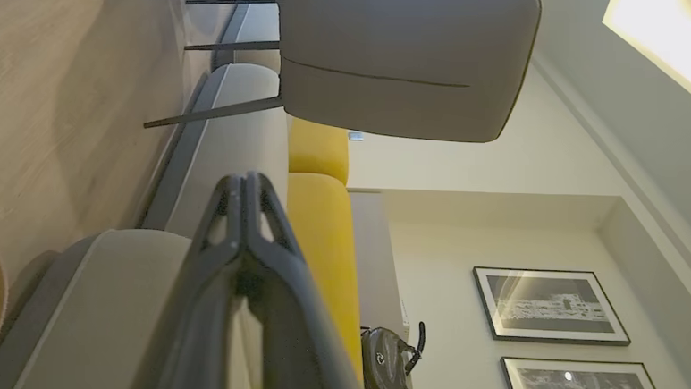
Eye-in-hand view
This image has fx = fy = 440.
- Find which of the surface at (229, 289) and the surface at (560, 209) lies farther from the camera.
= surface at (560, 209)
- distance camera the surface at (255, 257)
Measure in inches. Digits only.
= 3.4
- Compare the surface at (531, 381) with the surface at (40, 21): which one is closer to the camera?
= surface at (40, 21)
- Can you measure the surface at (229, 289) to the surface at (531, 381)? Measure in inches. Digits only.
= 110.6
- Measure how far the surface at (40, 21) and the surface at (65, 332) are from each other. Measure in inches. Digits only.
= 20.9
